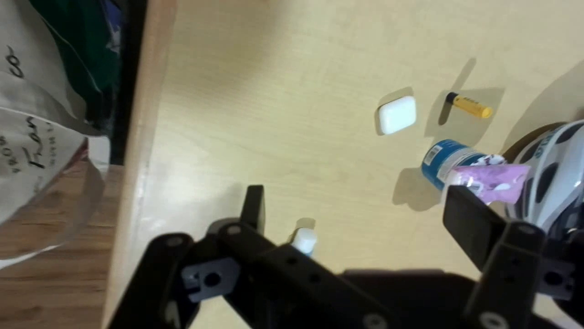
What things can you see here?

Black gripper, pale tabletop, white rounded case, yellow cylinder, blue and white container, purple packet, bag with writing

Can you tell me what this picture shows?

A robot gripper is over a pale wooden tabletop with a few small objects scattered on it, and a bag with writing sits off to the left.

Find the depth of point (290, 167). (Unit: inches) Leave out the unit.

17.5

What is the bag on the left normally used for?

Carrying things

